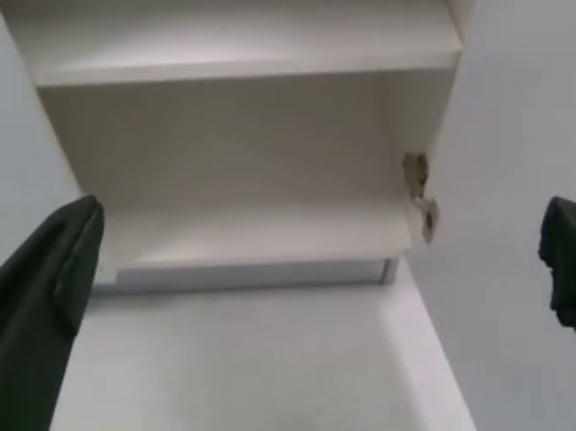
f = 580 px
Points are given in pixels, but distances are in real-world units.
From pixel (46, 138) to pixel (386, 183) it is 41.0 centimeters.
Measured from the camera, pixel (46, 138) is 51.7 centimeters away.
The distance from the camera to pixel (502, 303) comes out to 47.5 centimeters.
